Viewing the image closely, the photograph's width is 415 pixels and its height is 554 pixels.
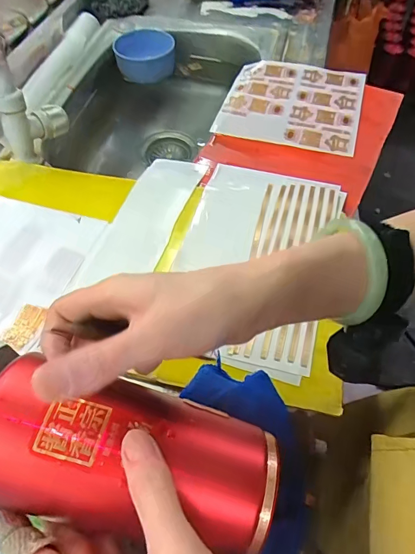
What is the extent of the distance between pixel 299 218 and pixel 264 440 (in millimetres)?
288

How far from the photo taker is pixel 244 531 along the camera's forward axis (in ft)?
0.714

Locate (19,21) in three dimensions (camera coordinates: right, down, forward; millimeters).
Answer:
(-338, -460, 711)

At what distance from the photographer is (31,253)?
0.441 metres

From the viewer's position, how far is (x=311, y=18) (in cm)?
77.4

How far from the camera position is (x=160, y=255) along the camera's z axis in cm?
43.7

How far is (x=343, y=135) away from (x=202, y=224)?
251 millimetres

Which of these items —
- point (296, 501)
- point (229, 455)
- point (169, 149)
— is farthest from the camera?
point (169, 149)

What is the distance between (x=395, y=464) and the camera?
0.701 feet

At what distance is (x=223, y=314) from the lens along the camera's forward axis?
20.6cm

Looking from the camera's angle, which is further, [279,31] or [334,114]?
[279,31]

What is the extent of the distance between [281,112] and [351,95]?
0.117 metres

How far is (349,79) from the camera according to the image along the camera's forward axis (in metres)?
0.618

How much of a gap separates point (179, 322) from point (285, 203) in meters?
0.312

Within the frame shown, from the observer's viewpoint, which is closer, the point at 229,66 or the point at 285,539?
the point at 285,539

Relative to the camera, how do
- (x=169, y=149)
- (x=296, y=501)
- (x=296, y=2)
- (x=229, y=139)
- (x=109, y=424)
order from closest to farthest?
(x=109, y=424)
(x=296, y=501)
(x=229, y=139)
(x=169, y=149)
(x=296, y=2)

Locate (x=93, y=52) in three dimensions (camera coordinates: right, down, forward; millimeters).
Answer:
(-213, -419, 738)

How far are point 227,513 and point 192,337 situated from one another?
0.338 ft

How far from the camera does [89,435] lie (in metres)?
0.208

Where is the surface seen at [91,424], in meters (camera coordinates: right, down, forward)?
(-0.062, 0.079, 0.211)

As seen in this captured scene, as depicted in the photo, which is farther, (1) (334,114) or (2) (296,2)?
(2) (296,2)

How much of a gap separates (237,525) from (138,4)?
2.871 feet

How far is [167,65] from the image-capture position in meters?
0.716
